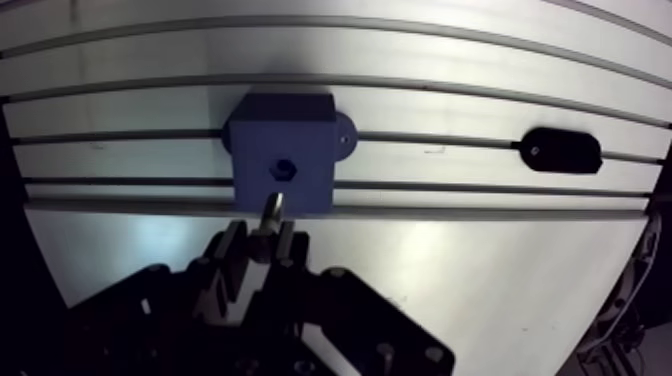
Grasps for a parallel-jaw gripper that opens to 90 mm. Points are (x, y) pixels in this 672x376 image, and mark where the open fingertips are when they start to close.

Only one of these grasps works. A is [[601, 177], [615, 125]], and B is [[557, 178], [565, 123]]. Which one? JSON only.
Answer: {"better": "B", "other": "misses"}

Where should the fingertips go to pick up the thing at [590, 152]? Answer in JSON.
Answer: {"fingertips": [[550, 186], [575, 113]]}

